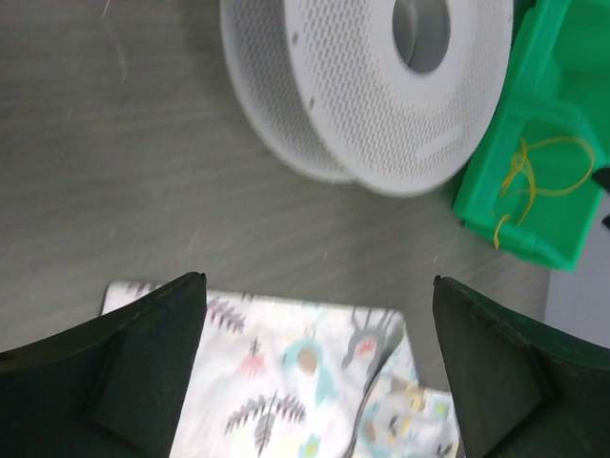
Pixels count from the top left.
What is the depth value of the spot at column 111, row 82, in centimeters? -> Approximately 20.8 centimeters.
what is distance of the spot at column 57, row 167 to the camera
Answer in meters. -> Approximately 0.202 meters.
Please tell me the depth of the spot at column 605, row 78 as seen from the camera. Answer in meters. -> The spot at column 605, row 78 sits about 0.457 meters away.
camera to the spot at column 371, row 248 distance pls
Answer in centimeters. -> Roughly 35.0 centimeters from the viewpoint.
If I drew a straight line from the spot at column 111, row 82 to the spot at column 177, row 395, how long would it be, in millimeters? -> That's roughly 160 millimeters.
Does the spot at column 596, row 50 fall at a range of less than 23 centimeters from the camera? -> No.
